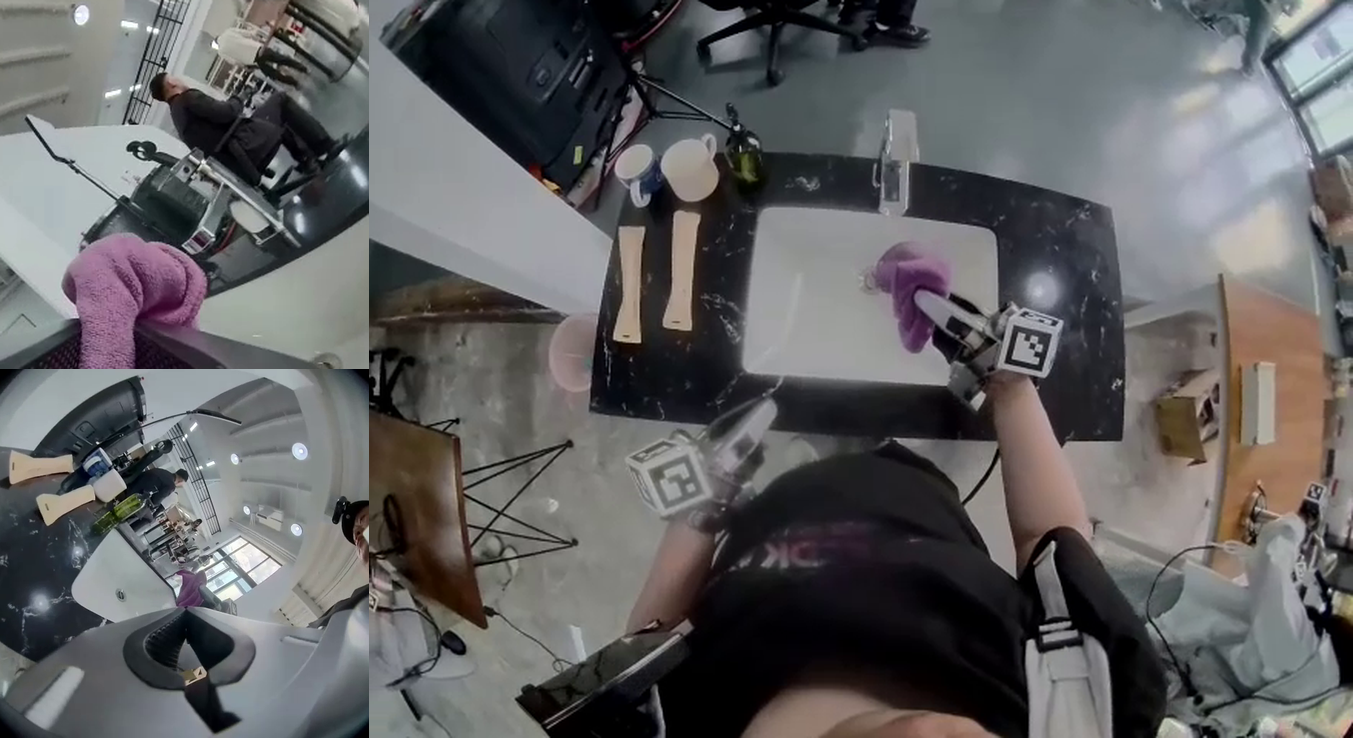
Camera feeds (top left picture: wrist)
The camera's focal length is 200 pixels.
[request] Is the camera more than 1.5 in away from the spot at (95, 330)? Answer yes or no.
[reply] yes
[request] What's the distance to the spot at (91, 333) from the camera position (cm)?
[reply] 6.7 cm
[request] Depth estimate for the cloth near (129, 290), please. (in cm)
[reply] 8.6 cm
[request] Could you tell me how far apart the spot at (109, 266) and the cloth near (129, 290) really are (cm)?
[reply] 1.6 cm
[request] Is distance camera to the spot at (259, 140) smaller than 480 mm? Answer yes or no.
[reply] no
